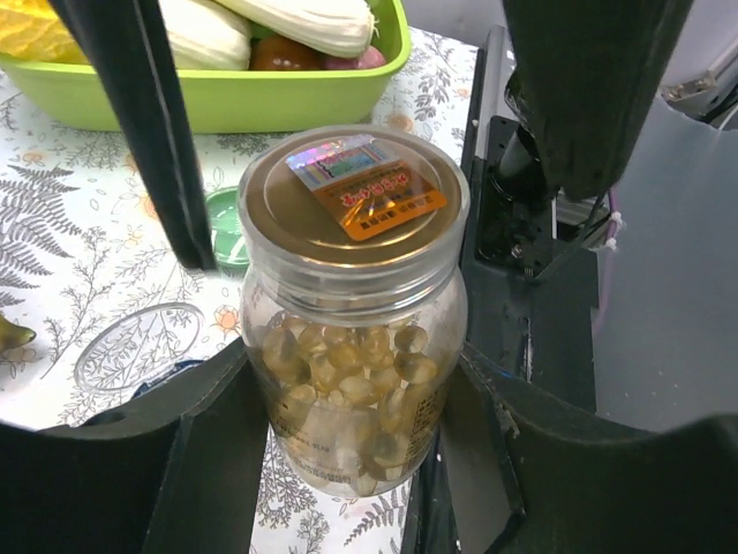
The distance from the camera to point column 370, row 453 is 4.1 inches.
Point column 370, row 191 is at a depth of 2.9 inches.
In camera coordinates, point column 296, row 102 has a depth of 15.1 inches.
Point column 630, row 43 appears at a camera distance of 2.7 inches.
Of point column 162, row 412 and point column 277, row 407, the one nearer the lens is point column 162, row 412.
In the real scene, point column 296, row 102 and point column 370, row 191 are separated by 13.6 inches, point to point.
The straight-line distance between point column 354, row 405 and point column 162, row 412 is 1.4 inches.
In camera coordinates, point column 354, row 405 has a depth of 3.5 inches.
